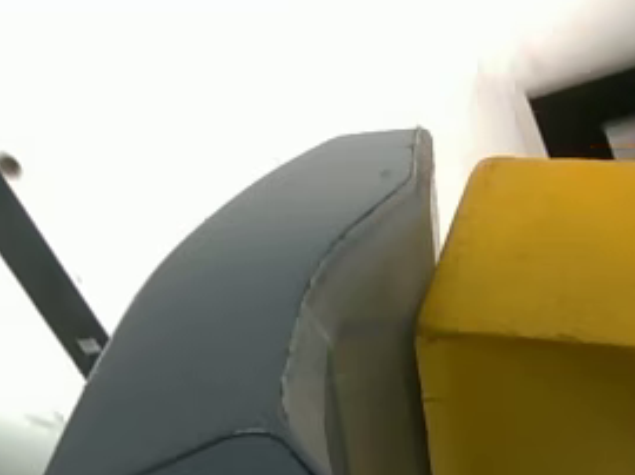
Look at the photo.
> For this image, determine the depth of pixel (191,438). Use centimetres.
7.7 cm
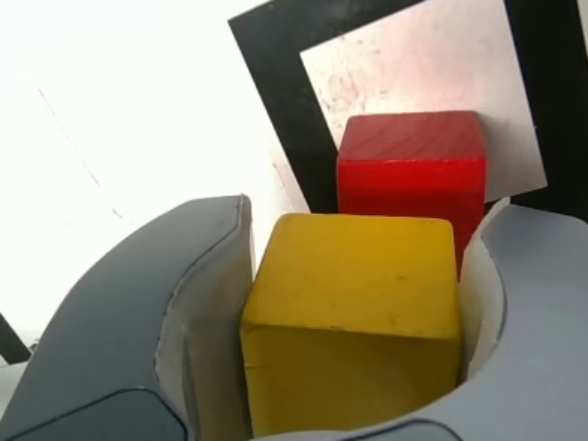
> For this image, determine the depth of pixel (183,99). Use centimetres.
20.7 cm
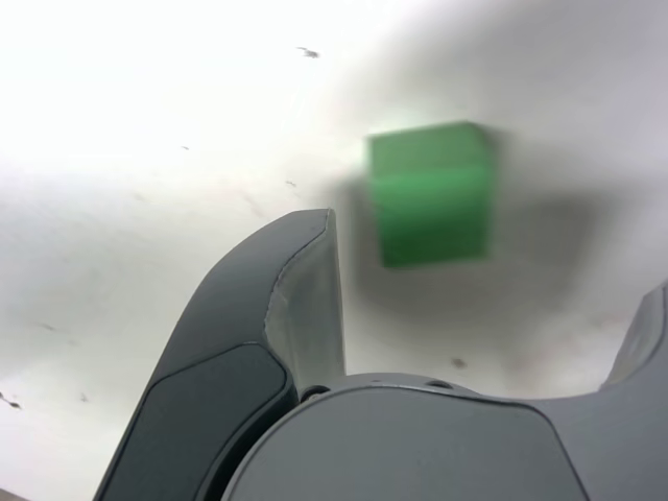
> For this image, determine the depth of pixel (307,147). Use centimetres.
17.1 cm
